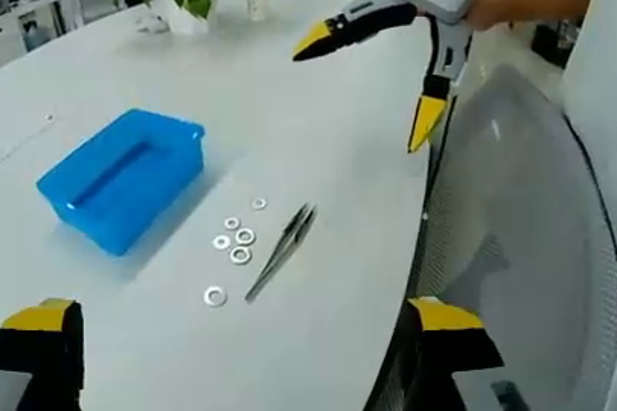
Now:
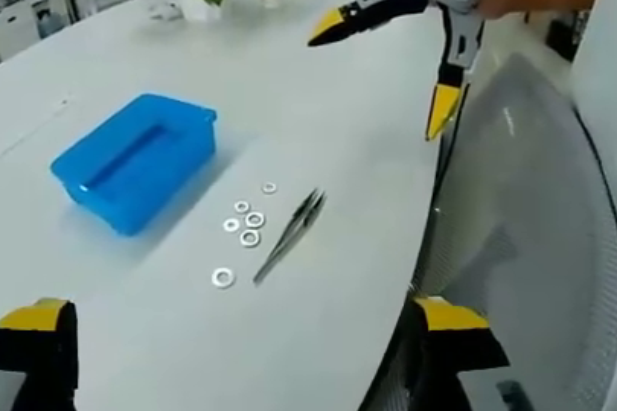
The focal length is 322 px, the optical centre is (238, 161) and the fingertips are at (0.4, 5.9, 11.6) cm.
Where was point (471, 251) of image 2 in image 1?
[463, 262]
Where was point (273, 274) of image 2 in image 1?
[265, 292]
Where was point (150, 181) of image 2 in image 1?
[136, 199]
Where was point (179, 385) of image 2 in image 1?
[174, 404]
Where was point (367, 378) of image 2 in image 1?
[365, 392]
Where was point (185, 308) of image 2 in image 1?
[177, 327]
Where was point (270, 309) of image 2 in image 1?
[263, 327]
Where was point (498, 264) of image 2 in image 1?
[491, 273]
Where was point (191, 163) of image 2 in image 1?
[179, 180]
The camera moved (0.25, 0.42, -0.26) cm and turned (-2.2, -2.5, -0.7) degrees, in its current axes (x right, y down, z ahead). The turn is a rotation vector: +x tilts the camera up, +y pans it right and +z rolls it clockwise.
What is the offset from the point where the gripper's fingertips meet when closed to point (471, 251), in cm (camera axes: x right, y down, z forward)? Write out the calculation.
In image 1: (463, 262)
Lens distortion: too large to triangulate
Estimated depth ≈ 23.9 cm
Right of the camera ≈ 22.3 cm
Down from the camera ≈ 8.7 cm
From the fingertips = (right, down, depth) - fingertips = (22.3, 8.7, 23.9) - (0.4, 5.9, 11.6) = (21.9, 2.8, 12.3) cm
If I closed now, would that point be between the fingertips? no
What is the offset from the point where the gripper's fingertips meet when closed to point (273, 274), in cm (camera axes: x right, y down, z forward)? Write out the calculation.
In image 1: (265, 292)
Lens distortion: small
Without the rotation = (265, 292) rotated by (2.2, 2.5, 0.7) degrees = (277, 279)
Parallax in y = 279 - 274 = 5 px, too small to triangulate
Estimated depth ≈ 26.1 cm
Right of the camera ≈ 3.0 cm
Down from the camera ≈ 9.7 cm
From the fingertips = (right, down, depth) - fingertips = (3.0, 9.7, 26.1) - (0.4, 5.9, 11.6) = (2.6, 3.8, 14.5) cm
If I closed now, would that point be between the fingertips? no
